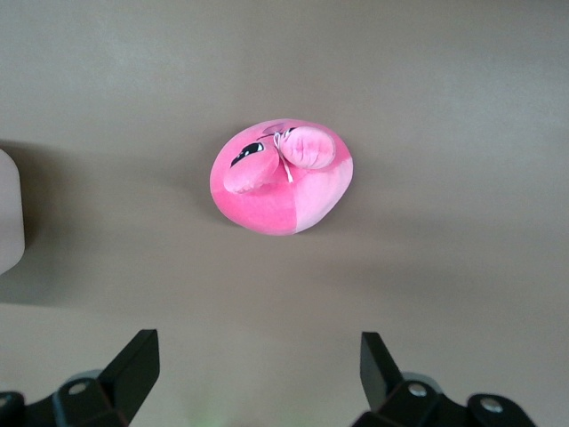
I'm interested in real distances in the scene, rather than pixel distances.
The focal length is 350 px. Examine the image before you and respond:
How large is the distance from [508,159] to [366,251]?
0.834 feet

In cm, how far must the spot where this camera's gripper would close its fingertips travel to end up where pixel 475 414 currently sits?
9.4

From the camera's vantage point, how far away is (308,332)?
58.8cm

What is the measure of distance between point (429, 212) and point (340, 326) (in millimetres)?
240

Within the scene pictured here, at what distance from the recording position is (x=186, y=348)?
0.592 meters

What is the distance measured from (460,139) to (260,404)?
0.563 meters

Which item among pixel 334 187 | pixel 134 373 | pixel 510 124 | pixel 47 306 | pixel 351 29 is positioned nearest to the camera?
pixel 134 373

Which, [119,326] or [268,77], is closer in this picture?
[268,77]

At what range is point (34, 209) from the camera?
1.720ft

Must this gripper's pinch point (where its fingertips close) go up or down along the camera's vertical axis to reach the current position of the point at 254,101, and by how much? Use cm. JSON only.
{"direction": "up", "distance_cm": 22.1}

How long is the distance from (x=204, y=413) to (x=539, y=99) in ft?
2.479

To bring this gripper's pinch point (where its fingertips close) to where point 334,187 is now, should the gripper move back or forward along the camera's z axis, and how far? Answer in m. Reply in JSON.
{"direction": "forward", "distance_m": 0.242}

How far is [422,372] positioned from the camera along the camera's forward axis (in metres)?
0.614

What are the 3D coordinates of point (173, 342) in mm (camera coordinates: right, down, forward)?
(-194, 219, 589)

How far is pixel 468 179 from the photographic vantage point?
52.4 centimetres

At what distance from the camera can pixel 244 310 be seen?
576 millimetres

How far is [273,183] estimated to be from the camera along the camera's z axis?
362 mm

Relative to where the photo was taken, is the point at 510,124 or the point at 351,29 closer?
the point at 351,29

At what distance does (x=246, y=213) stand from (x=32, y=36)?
1.273 ft

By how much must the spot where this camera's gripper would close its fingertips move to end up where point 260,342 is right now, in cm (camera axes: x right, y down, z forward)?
(-3.4, 15.9, 42.8)

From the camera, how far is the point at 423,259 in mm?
557

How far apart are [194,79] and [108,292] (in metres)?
0.367

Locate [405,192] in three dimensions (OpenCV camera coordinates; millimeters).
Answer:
(183, -34, 528)

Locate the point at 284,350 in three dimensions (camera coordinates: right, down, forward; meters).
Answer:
(-0.005, 0.235, 0.597)

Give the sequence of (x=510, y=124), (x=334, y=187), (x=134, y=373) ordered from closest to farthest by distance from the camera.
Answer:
(x=134, y=373)
(x=334, y=187)
(x=510, y=124)

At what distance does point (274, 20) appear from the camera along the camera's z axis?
0.463 metres

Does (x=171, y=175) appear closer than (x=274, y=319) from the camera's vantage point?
Yes
